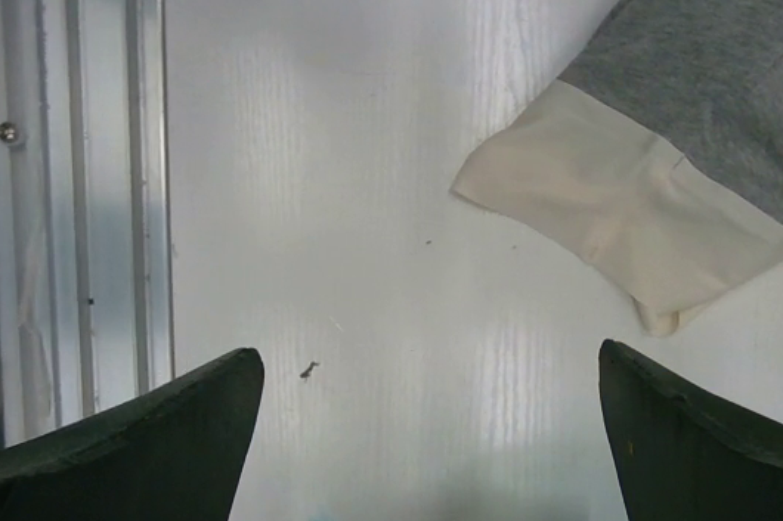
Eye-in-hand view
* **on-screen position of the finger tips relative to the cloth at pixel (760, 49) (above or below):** below
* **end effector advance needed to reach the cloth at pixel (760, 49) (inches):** 5.9
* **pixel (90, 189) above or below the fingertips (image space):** above
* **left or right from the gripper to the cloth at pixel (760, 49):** right
